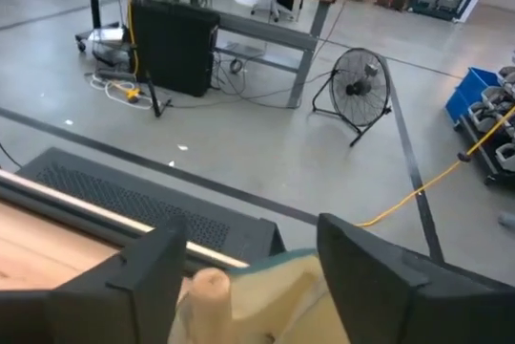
Input: Is the wooden handle at (211, 326) to the gripper's left or to its right?
Output: Should be left.
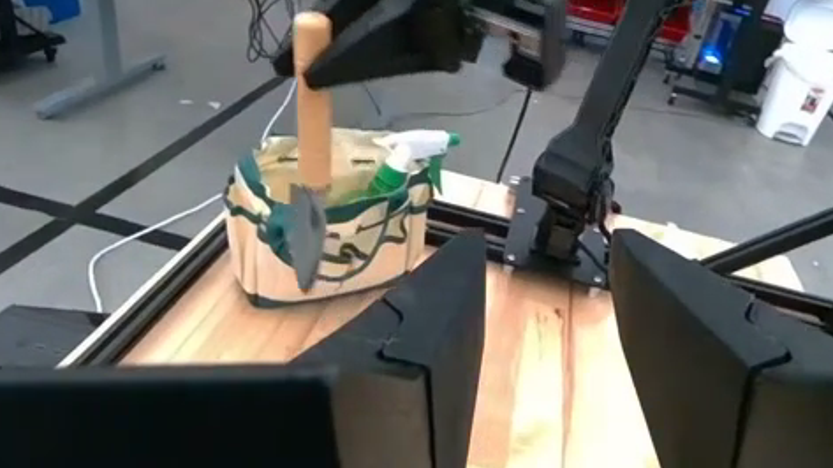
Input: Is the wooden handle at (312, 23) to the gripper's left or to its right?
Output: Should be left.
